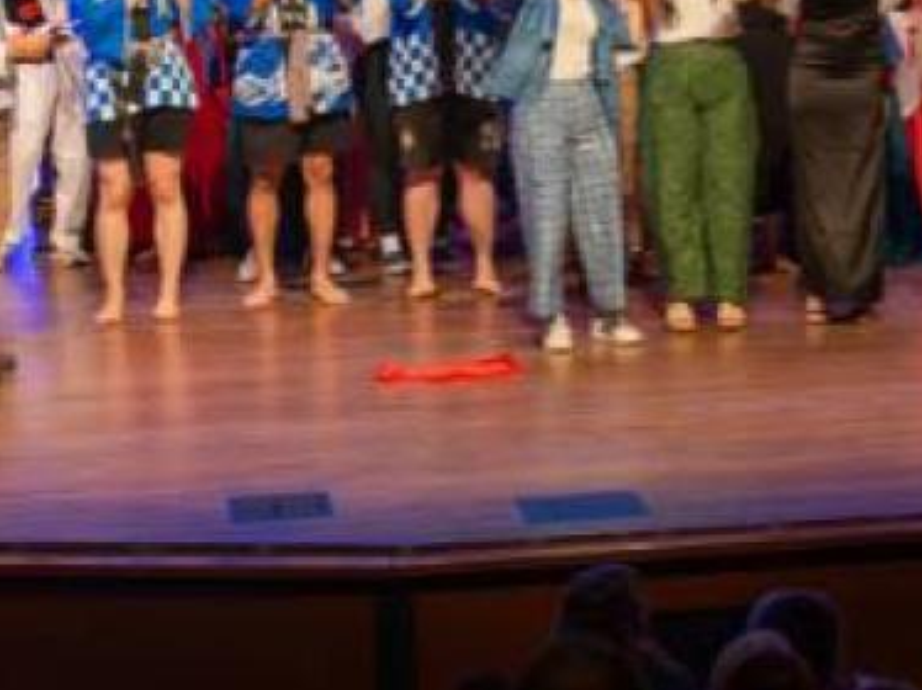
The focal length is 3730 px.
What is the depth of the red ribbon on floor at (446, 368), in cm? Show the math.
Edge pixels: (372, 377), (522, 363)
Actual size ≈ 36.7 cm
Size in the image = √((522 - 372)² + (377 - 363)²) = 151 px
Depth = focal length × actual size / size in the image = 3730 × 36.7 / 151 = 906.6 cm
